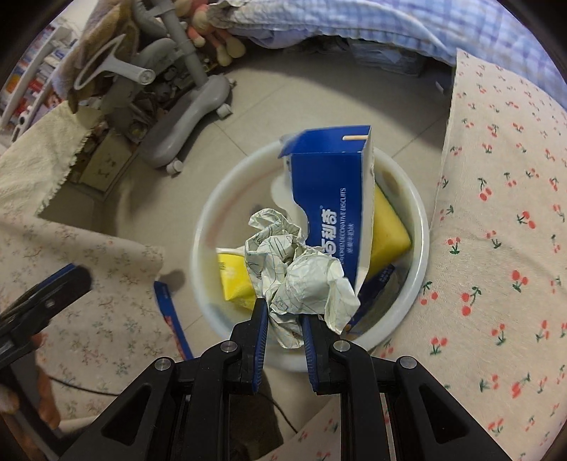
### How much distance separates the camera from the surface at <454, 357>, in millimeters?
~83 millimeters

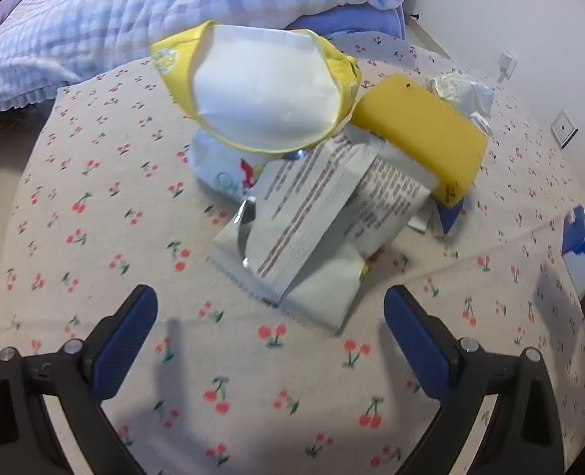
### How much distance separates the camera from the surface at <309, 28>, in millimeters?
~272 millimeters

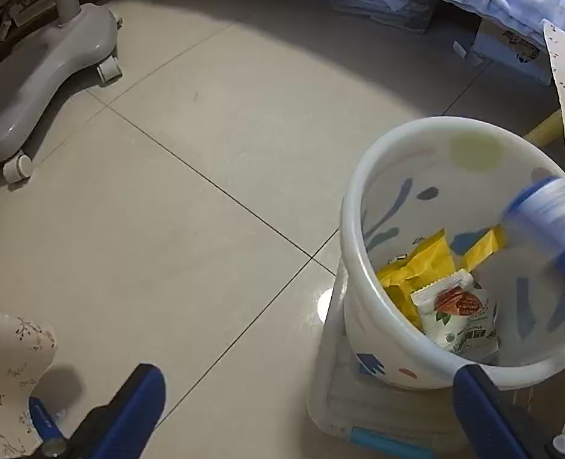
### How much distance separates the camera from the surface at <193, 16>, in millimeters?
~911 millimeters

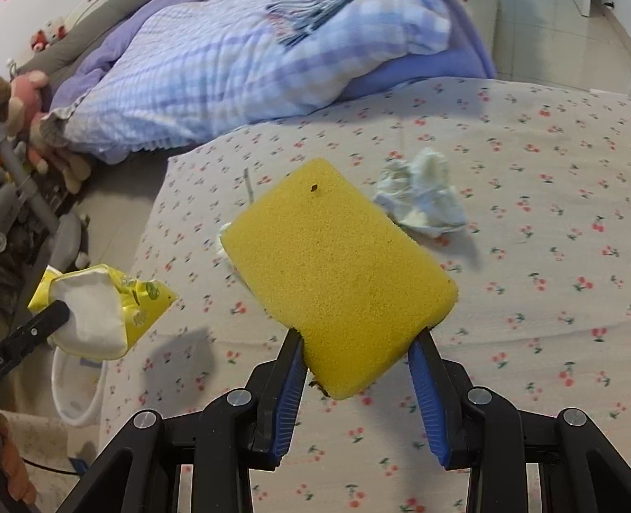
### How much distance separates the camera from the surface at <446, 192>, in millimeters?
~213 millimeters

